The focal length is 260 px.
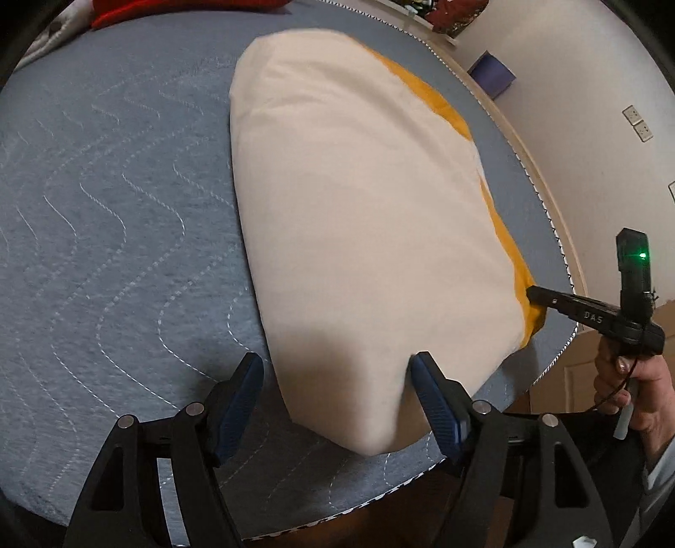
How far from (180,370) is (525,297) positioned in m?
0.325

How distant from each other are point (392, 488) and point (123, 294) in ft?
0.859

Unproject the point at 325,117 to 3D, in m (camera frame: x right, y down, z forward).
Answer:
(-0.007, -0.121, 0.158)

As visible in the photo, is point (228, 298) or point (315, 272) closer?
point (315, 272)

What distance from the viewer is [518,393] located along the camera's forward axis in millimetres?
287

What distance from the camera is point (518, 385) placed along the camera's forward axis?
0.959 ft

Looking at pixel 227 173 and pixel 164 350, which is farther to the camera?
pixel 227 173

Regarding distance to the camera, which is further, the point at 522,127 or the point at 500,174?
the point at 522,127

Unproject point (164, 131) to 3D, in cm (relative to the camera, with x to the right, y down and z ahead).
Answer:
(-17.0, -15.3, 18.2)

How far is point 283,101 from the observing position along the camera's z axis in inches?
5.97

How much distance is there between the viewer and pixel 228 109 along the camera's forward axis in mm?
223

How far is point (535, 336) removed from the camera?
349 millimetres

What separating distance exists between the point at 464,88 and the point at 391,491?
48.59 inches

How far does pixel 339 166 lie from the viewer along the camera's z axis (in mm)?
153

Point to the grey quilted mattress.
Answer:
(105,210)

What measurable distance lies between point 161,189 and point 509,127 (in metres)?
1.072

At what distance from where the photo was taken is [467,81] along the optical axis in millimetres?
758

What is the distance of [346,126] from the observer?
165 mm
